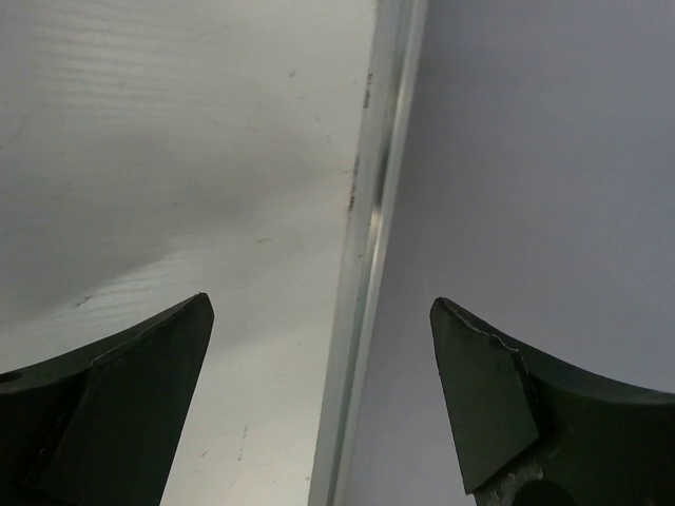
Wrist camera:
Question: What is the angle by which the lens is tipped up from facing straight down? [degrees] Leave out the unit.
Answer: 44

